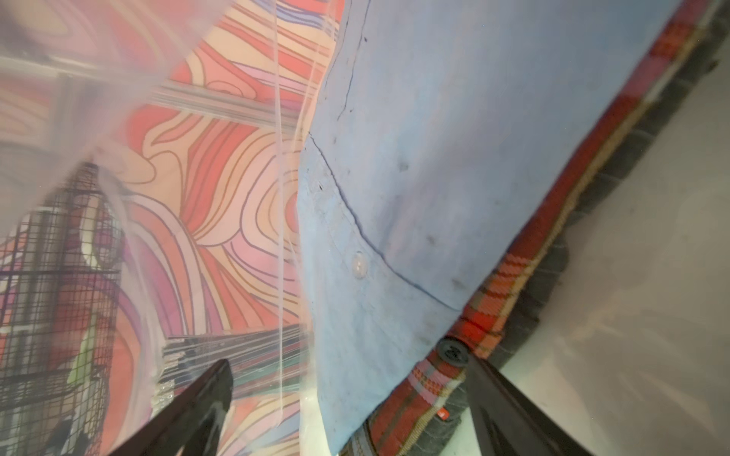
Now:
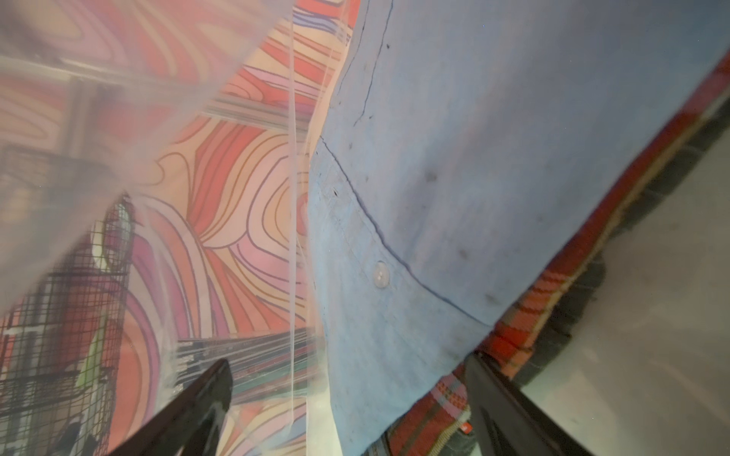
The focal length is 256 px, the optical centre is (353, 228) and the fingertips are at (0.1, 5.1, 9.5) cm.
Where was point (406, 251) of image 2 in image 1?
[381, 241]
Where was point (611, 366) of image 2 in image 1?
[576, 350]
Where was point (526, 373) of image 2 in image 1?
[497, 358]
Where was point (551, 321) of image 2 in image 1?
[519, 305]
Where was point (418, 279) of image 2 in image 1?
[392, 267]
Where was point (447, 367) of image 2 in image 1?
[421, 353]
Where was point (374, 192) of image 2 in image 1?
[354, 185]
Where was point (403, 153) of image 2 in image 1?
[378, 143]
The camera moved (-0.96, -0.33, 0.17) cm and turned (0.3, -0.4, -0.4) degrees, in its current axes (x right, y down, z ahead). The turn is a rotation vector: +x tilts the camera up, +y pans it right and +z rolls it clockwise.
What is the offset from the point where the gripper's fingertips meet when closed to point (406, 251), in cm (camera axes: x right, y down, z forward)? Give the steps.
Same point in image 1: (381, 241)
Lens distortion: small
With the camera's turn undone = (381, 241) rotated by (-0.3, 0.4, 0.4) degrees = (383, 243)
Disparity in x = 383 − 406 = -23 px
Pixels from centre = 383 − 353 = 30 px
Depth = (focal length × move right − pixels from centre × move ahead) ÷ disparity = (256 × (-0.96) − 30 × 0.17) ÷ (-23) = (-245.76 − 5.1) ÷ (-23) = -250.86 ÷ (-23) = 10.9 cm
Right of the camera = (x − centre x) × depth ÷ focal length = (406 − 353) × 10.9 ÷ 256 = 2.3 cm
Down from the camera = (y − centre y) × depth ÷ focal length = (251 − 228) × 10.9 ÷ 256 = 1.0 cm
Offset = (right, down, depth) − fingertips = (2.3, 1.0, 10.9) − (0.1, 5.1, 9.5) = (2.2, -4.1, 1.4) cm
Between the fingers? no
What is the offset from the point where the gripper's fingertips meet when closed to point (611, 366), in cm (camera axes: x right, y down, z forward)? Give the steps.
Same point in image 1: (576, 350)
Lens distortion: small
With the camera's turn undone = (576, 350) rotated by (-0.3, 0.4, 0.4) degrees = (579, 354)
Disparity in x = 579 − 611 = -32 px
Pixels from centre = 579 − 353 = 226 px
Depth = (focal length × move right − pixels from centre × move ahead) ÷ disparity = (256 × (-0.96) − 226 × 0.17) ÷ (-32) = (-245.76 − 38.42) ÷ (-32) = -284.18 ÷ (-32) = 8.9 cm
Right of the camera ≈ 9.0 cm
Down from the camera ≈ 4.5 cm
Offset = (right, down, depth) − fingertips = (9.0, 4.5, 8.9) − (0.1, 5.1, 9.5) = (8.9, -0.6, -0.6) cm
Between the fingers? no
